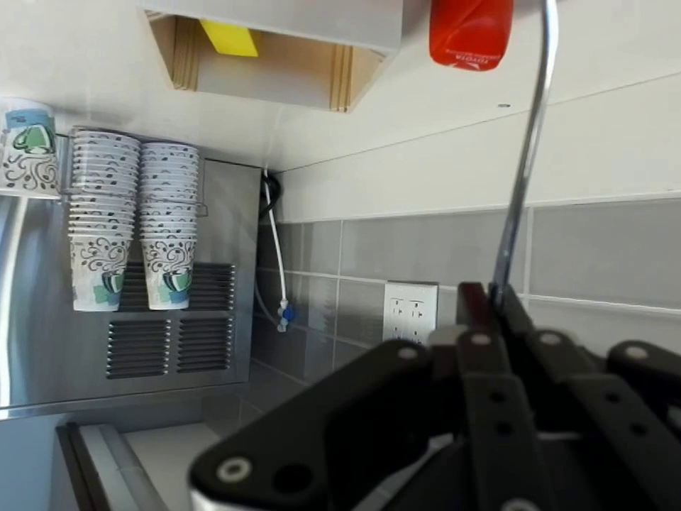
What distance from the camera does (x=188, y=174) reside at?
2.996 feet

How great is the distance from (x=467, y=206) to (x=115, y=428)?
1142 millimetres

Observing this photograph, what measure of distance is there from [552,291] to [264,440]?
521mm

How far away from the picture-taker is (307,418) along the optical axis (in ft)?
0.32

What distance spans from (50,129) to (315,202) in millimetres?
445

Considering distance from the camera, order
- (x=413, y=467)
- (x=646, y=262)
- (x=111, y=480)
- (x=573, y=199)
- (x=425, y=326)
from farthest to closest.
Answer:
(x=111, y=480) → (x=425, y=326) → (x=573, y=199) → (x=646, y=262) → (x=413, y=467)

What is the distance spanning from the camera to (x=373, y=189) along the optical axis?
84.5 cm

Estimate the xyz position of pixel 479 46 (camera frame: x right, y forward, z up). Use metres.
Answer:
(0.085, 0.313, 0.128)

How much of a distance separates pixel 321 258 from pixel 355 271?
12.1 centimetres

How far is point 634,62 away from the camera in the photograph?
42.0cm

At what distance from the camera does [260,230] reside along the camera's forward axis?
3.880ft

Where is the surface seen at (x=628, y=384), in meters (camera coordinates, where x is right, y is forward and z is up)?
(0.062, 0.107, -0.028)

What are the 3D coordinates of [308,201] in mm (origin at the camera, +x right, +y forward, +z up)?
(-62, 1040, 106)

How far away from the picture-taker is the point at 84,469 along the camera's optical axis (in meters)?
1.12

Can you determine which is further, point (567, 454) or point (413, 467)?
point (413, 467)

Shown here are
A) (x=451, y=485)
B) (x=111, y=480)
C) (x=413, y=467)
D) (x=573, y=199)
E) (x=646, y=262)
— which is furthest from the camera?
(x=111, y=480)

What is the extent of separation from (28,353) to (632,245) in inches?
35.84

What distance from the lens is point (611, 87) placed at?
0.48m

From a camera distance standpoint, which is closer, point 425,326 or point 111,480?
point 425,326

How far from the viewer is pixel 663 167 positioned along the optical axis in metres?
0.45

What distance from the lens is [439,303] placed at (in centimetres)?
70.8

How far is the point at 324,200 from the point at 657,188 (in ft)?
2.04

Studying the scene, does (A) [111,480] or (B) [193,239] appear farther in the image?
(A) [111,480]
